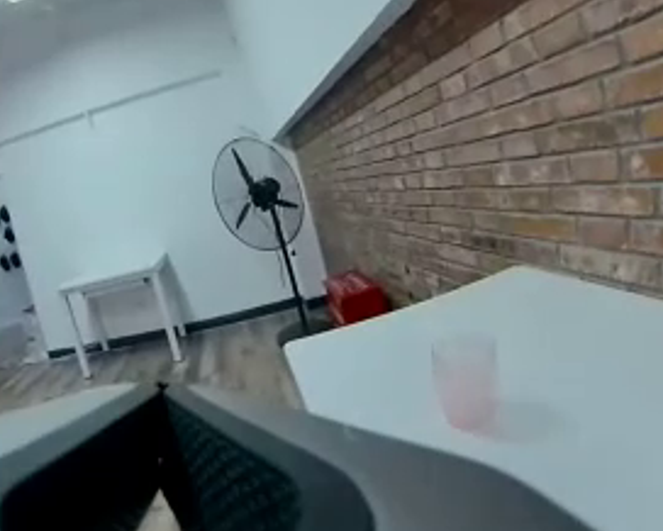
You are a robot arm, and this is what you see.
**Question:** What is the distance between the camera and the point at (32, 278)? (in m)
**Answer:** 2.61 m.

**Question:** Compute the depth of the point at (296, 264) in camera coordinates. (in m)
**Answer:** 3.13 m.

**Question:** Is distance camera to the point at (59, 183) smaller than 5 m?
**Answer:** Yes.

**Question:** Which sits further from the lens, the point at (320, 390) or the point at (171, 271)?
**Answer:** The point at (171, 271).

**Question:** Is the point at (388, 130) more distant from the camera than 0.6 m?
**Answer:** Yes.

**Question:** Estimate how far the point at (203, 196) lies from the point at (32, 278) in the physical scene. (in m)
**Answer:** 1.82 m.

